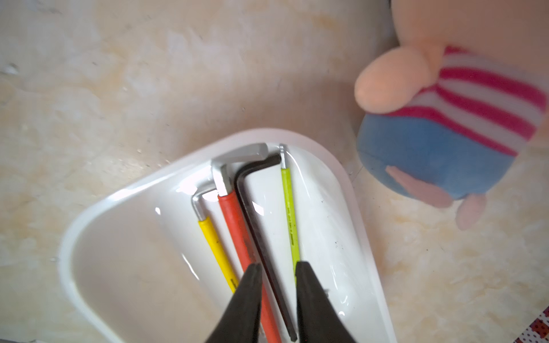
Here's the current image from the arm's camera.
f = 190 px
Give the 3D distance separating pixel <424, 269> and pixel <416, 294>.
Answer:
33 millimetres
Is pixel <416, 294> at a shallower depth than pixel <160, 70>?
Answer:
No
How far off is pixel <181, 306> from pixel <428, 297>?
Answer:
268 millimetres
